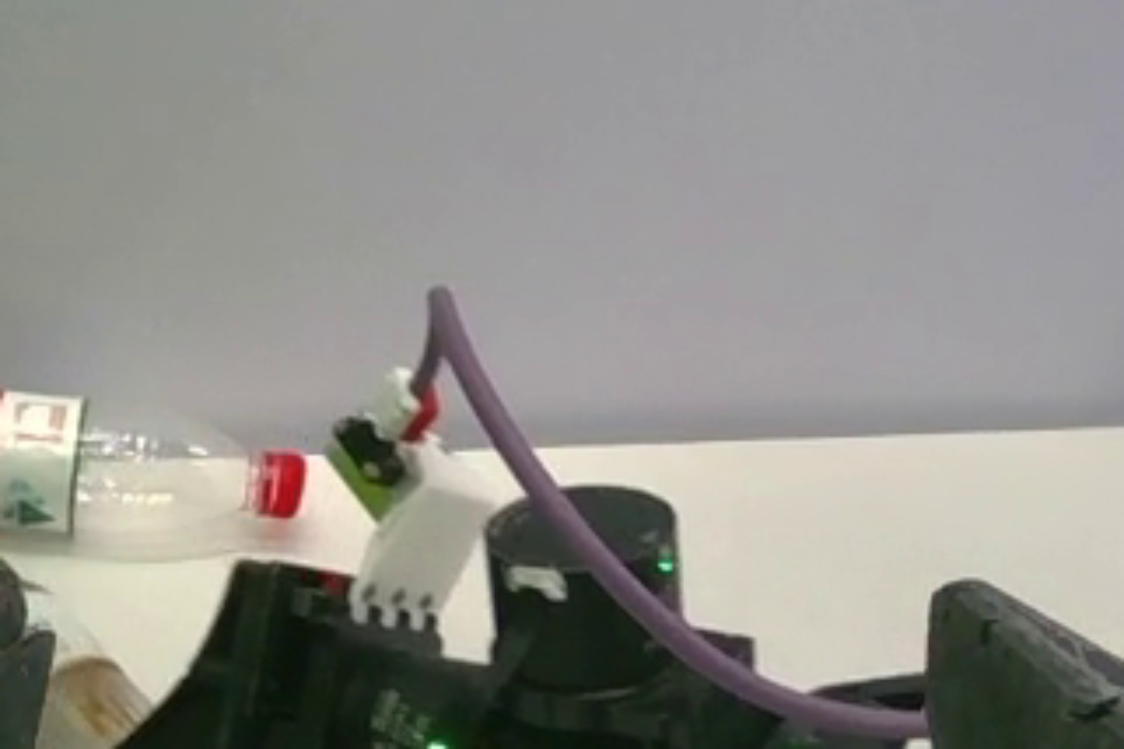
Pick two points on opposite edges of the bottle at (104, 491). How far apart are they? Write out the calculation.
True span ≈ 6.8 cm
Edge pixels: (94, 552), (119, 407)
Span in pixels = √((119 - 94)² + (552 - 407)²) = 147 px
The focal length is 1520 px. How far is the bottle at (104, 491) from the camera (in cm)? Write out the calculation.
Depth = focal length · true span / span in pixels = 1520 · 6.8 / 147 = 70.3 cm
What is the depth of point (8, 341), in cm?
72.3
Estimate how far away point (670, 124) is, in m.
0.79
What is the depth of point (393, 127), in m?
0.73
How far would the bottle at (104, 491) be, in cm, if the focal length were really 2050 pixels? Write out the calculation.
Depth = focal length · true span / span in pixels = 2050 · 6.8 / 147 = 94.8 cm
